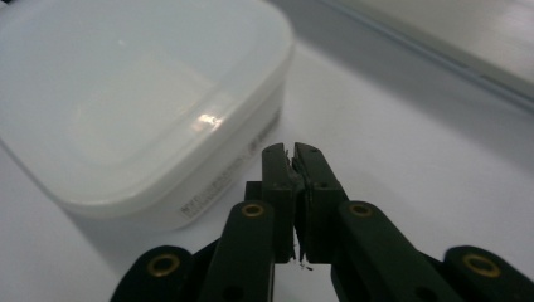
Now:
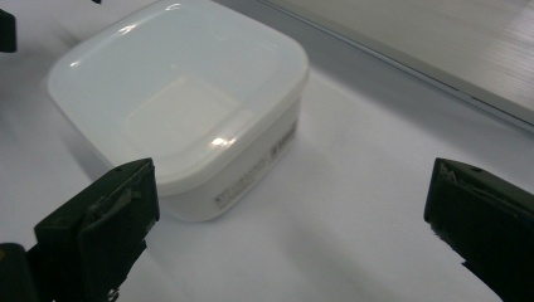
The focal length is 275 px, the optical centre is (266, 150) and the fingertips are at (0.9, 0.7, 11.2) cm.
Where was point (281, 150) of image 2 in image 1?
[262, 143]
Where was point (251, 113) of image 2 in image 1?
[228, 97]
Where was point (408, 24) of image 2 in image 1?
out of view
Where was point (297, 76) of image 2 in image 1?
[281, 53]
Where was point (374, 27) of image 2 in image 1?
out of view
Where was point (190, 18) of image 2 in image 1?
out of view
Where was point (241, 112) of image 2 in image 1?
[215, 96]
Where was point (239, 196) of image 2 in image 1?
[213, 200]
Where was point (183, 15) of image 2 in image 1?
out of view
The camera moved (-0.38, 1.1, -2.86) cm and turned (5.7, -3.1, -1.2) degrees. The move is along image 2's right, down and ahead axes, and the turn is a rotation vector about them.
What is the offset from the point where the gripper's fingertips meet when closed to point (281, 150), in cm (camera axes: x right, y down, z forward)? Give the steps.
In image 1: (262, 143)
Lens distortion: small
Corrected for the turn = (262, 143) rotated by (-5.7, 3.1, 1.2) degrees = (277, 170)
Disparity in y = 170 − 150 = 20 px
Pixels from centre = 170 − 150 = 20 px
Depth = (focal length × move down − pixels from centre × move ahead) / disparity = (275 × 1.1 − 20 × (-2.86)) / 20 = (302.5 − (-57.2)) / 20 = 359.7 / 20 = 18.0 cm
Right of the camera = (x − centre x) × depth / focal length = (281 − 266) × 18.0 / 275 = 1.0 cm
Down from the camera = (y − centre y) × depth / focal length = (150 − 150) × 18.0 / 275 = 0.0 cm
From the fingertips = (right, down, depth) − fingertips = (1.0, 0.0, 18.0) − (0.9, 0.7, 11.2) = (0.1, -0.7, 6.8) cm
Between the fingers? no
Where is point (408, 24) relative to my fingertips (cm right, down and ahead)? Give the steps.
In image 1: out of view, so can't triangulate
Depth by eye ≈ 23.4 cm
Right of the camera ≈ 12.2 cm
Down from the camera ≈ -10.9 cm
From the fingertips = (right, down, depth) − fingertips = (12.2, -10.9, 23.4) − (0.9, 0.7, 11.2) = (11.3, -11.6, 12.2) cm
Between the fingers? no
